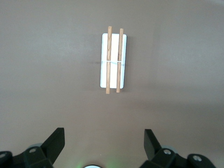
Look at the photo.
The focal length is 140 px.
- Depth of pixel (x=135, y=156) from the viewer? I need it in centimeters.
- around 69.1 centimeters
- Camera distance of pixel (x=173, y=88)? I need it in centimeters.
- around 63.4 centimeters
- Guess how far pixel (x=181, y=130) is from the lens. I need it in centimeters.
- around 66.7 centimeters
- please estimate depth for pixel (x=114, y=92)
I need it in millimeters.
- around 639 millimeters
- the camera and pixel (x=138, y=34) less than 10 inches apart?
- no
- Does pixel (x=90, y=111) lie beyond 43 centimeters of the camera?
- yes
